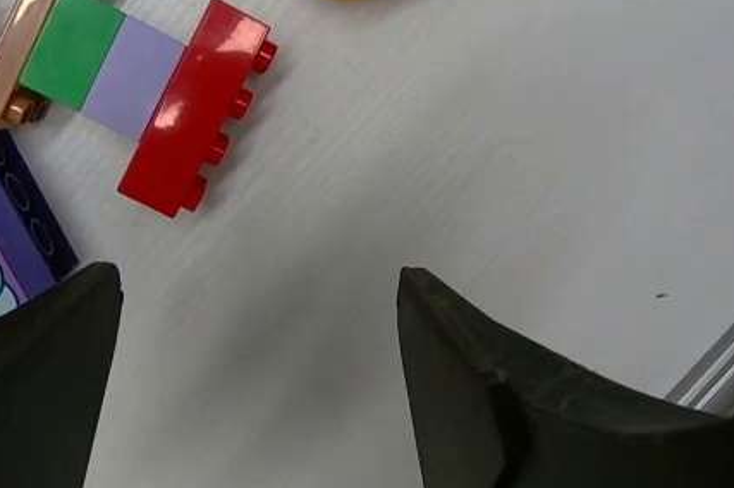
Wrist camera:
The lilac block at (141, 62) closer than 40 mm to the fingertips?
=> No.
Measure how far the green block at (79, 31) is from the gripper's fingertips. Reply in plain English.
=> Measured from the fingertips, the green block at (79, 31) is 95 mm away.
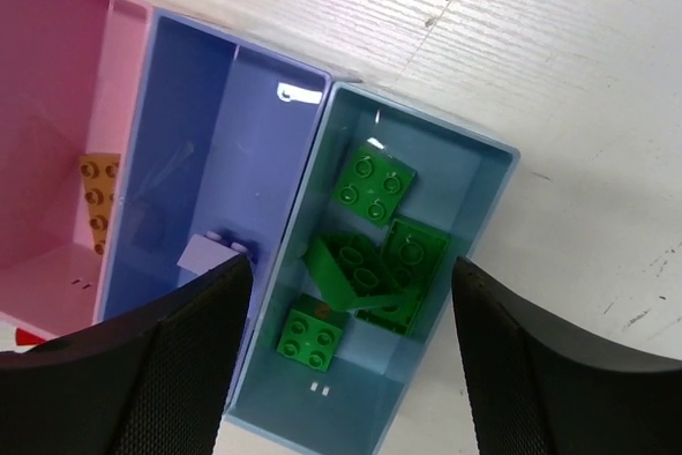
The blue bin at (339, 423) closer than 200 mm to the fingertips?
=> Yes.
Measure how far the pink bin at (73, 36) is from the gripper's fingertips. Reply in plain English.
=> Measured from the fingertips, the pink bin at (73, 36) is 196 mm away.
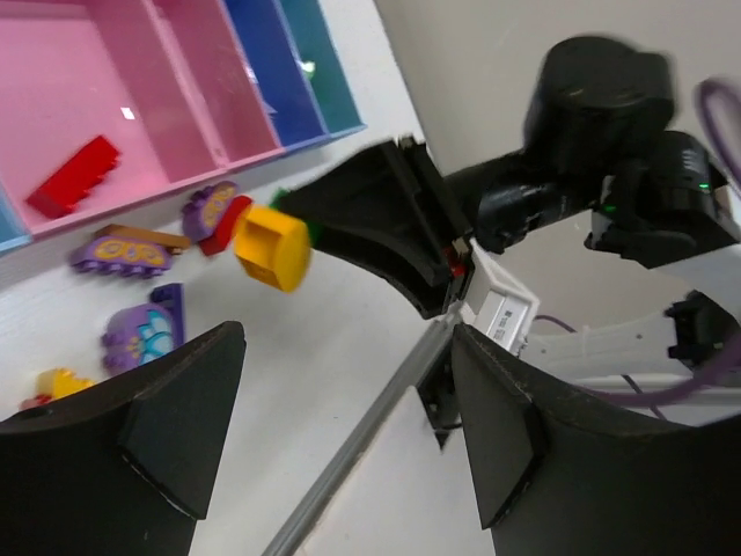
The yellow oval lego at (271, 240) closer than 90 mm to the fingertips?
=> No.
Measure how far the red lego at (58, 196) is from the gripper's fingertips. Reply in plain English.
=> Measured from the fingertips, the red lego at (58, 196) is 262 mm away.
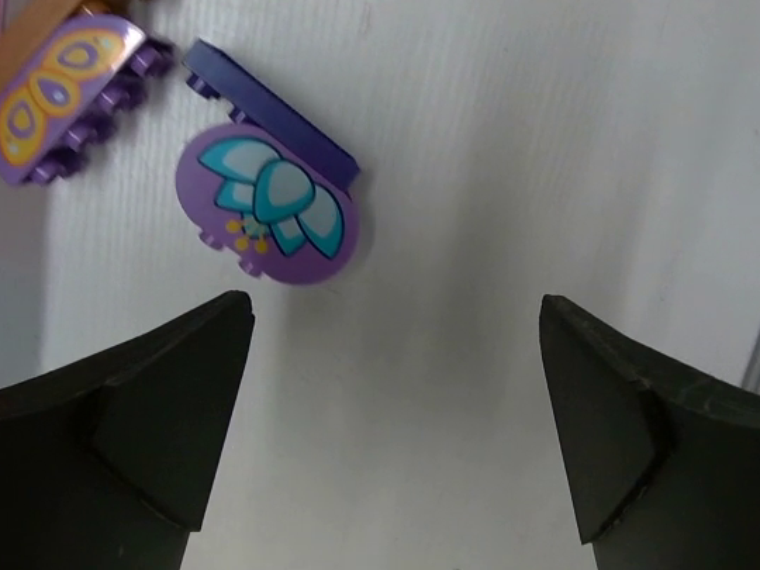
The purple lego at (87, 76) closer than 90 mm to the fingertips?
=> No.
